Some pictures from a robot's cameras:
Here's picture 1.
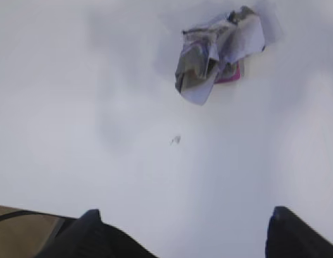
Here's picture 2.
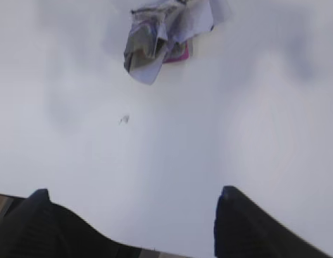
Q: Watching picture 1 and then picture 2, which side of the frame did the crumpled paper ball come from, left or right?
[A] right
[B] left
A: [A] right
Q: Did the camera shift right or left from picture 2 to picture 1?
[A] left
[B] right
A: [A] left
